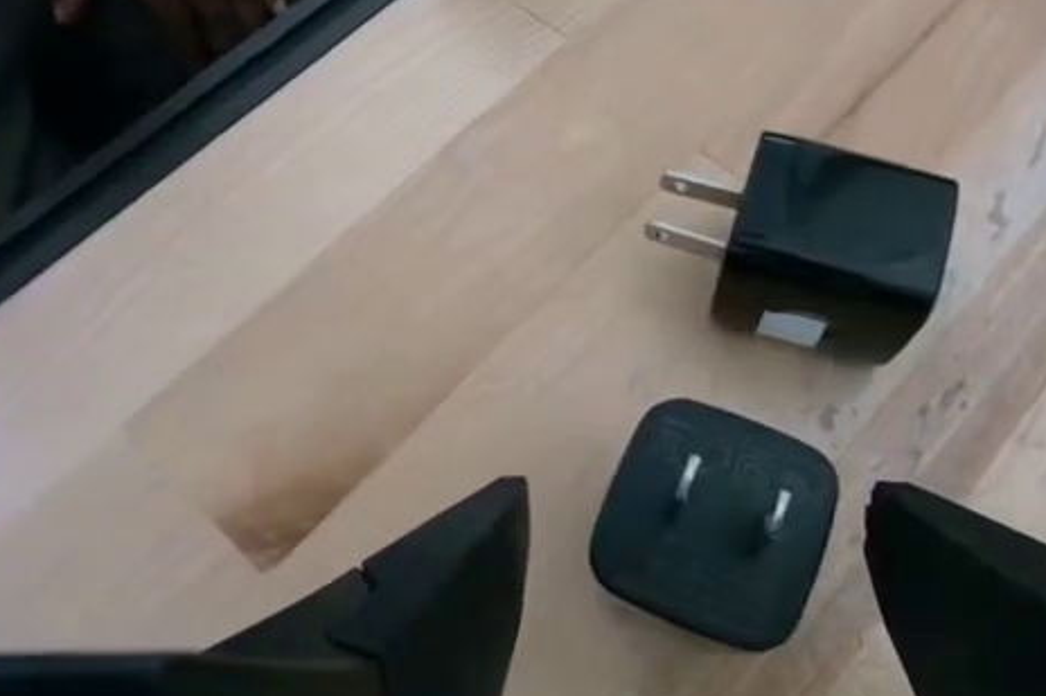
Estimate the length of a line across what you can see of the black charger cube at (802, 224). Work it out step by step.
Actual size ≈ 3.6 cm
Edge pixels: (775, 333), (822, 146)
Size in pixels = √((822 − 775)² + (333 − 146)²) = 193 px
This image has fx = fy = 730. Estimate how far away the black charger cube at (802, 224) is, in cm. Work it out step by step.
Distance = focal length × actual size ÷ size in pixels = 730 × 3.6 ÷ 193 = 13.6 cm
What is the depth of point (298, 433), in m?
0.151
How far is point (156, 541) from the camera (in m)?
0.143
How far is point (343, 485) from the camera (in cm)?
14.7
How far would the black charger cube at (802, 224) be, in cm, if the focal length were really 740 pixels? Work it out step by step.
Distance = focal length × actual size ÷ size in pixels = 740 × 3.6 ÷ 193 = 13.8 cm
